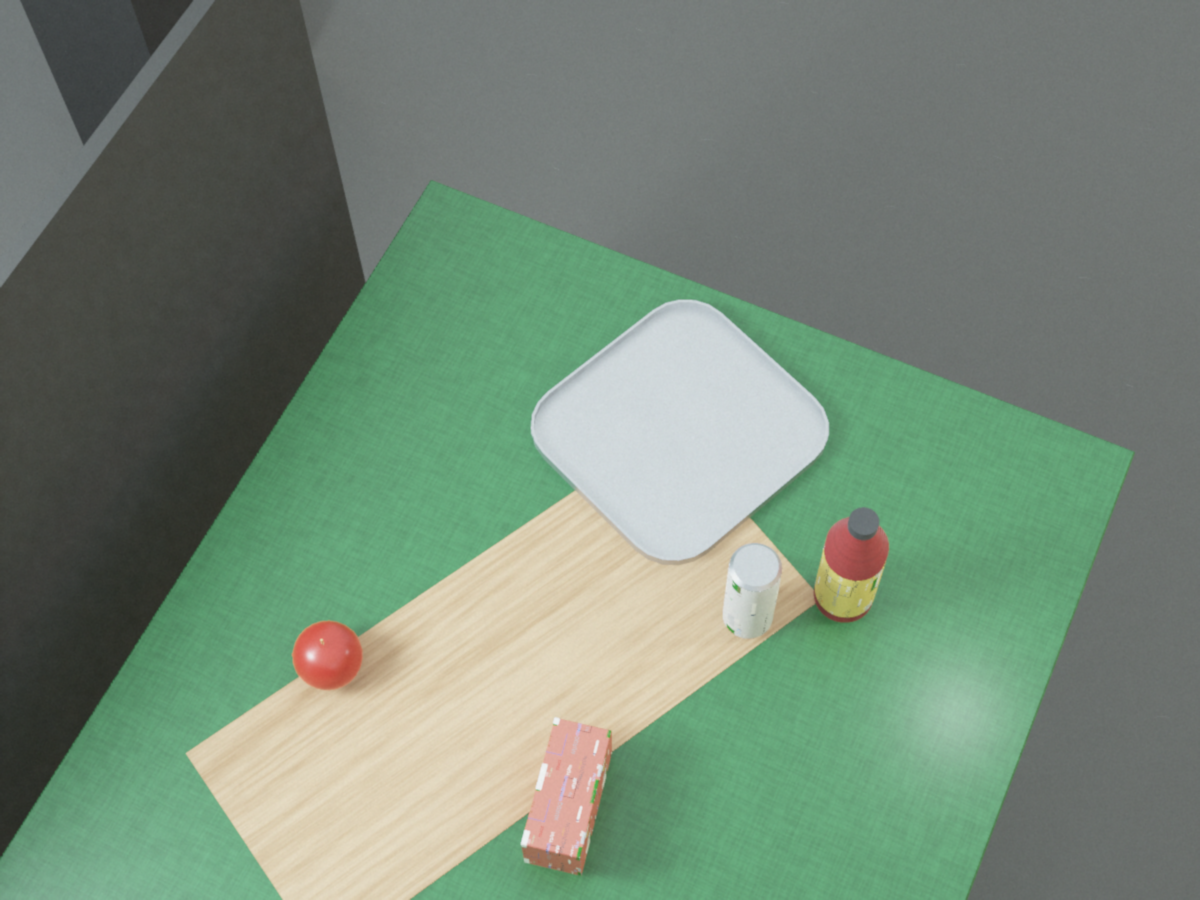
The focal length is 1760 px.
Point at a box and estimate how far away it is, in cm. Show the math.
Location: (567, 796)
Edge pixels: (549, 867), (585, 724)
Apparent size = sqrt((585 - 549)^2 + (867 - 724)^2) = 147 px
True size ≈ 14.2 cm
Depth = focal length * true size / apparent size = 1760 * 14.2 / 147 = 170.0 cm
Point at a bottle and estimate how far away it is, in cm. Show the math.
Location: (851, 566)
Edge pixels: (822, 555), (881, 573)
Apparent size = sqrt((881 - 822)^2 + (573 - 555)^2) = 62 px
True size ≈ 6.1 cm
Depth = focal length * true size / apparent size = 1760 * 6.1 / 62 = 173.2 cm
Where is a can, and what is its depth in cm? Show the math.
Location: (751, 590)
Edge pixels: (726, 587), (777, 594)
Apparent size = sqrt((777 - 726)^2 + (594 - 587)^2) = 51 px
True size ≈ 5.1 cm
Depth = focal length * true size / apparent size = 1760 * 5.1 / 51 = 176.0 cm
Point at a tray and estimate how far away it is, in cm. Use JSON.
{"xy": [679, 431], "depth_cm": 197.7}
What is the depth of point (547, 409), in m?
1.992
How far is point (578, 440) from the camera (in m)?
1.973
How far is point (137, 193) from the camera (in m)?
1.809
